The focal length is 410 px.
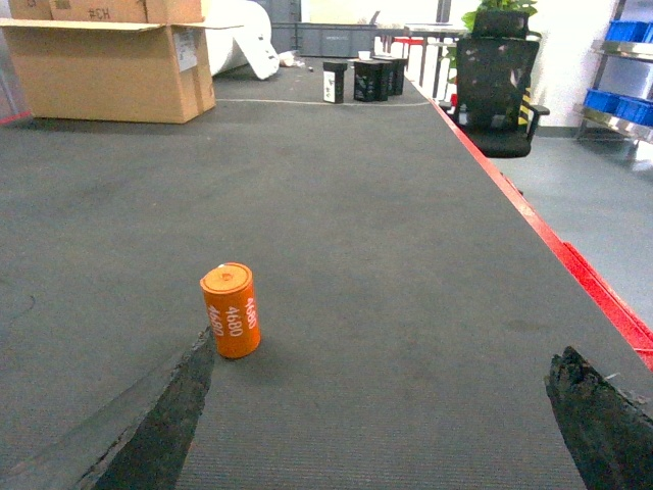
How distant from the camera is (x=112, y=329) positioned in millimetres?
420

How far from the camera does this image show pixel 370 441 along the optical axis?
1.047 ft

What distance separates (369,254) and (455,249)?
12.6cm

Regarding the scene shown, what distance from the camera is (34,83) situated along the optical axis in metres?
1.121

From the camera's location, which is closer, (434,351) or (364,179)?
(434,351)

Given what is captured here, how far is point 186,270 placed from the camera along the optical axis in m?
0.518

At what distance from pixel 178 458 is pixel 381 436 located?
0.269 meters

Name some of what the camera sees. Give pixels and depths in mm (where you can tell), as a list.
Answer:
- orange cap (232, 310): 355 mm
- steel shelf (613, 121)
- black chair (495, 82)

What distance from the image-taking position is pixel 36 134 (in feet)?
3.435

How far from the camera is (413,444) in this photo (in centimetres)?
31.8

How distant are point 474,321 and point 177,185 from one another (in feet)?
1.914

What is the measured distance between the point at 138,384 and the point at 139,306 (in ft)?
1.345

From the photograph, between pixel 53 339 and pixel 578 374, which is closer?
pixel 578 374

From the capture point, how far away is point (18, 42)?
42.11 inches

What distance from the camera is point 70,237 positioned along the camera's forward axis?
1.919 ft

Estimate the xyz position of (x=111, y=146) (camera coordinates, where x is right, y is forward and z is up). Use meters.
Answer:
(-0.524, 0.963, 0.256)

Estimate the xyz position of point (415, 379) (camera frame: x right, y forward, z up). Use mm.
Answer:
(75, 373, -114)

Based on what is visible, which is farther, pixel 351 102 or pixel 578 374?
pixel 351 102
